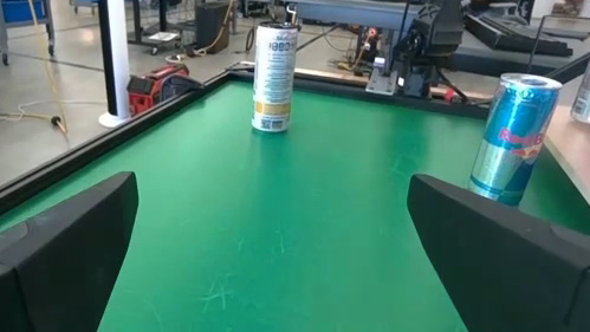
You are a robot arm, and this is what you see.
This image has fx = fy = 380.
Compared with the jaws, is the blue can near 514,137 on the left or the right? Right, that's it.
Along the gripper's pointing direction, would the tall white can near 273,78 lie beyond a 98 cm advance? no
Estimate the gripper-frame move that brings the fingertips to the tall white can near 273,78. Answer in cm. You'd move 3.5 cm right, 6.9 cm down and 42.7 cm forward.
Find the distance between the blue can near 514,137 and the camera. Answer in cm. Its depth is about 38.7 cm.
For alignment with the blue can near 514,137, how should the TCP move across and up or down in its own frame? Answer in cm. In the tool frame, pointing the fingers straight at the blue can near 514,137 calls for a shift of 27.0 cm right and 9.1 cm down.
